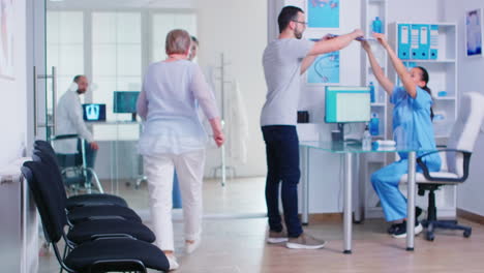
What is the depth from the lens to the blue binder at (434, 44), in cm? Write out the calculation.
Opposite edges: (434, 24), (433, 59)
True size across the view ≈ 32.9 cm
Apparent size = √((434 − 433)² + (59 − 24)²) = 35 px
Focal length ≈ 650 px
Distance from the camera = focal length × true size / apparent size = 650 × 32.9 / 35 = 611.0 cm
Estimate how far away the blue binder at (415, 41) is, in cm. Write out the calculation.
Opposite edges: (415, 24), (414, 59)
True size across the view ≈ 32.9 cm
Apparent size = √((415 − 414)² + (59 − 24)²) = 35 px
Distance from the camera = focal length × true size / apparent size = 650 × 32.9 / 35 = 611.0 cm
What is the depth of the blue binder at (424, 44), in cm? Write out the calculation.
Opposite edges: (424, 25), (423, 59)
True size across the view ≈ 31.7 cm
Apparent size = √((424 − 423)² + (59 − 25)²) = 34 px
Distance from the camera = focal length × true size / apparent size = 650 × 31.7 / 34 = 606.0 cm
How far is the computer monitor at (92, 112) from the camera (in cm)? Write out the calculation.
Opposite edges: (82, 112), (106, 112)
True size across the view ≈ 22.0 cm
Apparent size = 106 − 82 = 24 px
Distance from the camera = focal length × true size / apparent size = 650 × 22.0 / 24 = 595.8 cm
